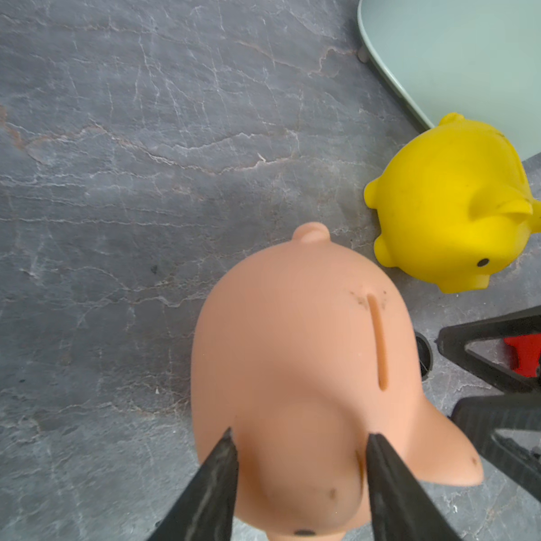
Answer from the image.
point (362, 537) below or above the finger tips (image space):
below
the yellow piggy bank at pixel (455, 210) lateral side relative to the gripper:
right
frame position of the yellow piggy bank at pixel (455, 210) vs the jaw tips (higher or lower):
higher
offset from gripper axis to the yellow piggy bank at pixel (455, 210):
100 millimeters right; 34 millimeters up
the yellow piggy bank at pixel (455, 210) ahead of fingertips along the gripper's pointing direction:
127 millimeters
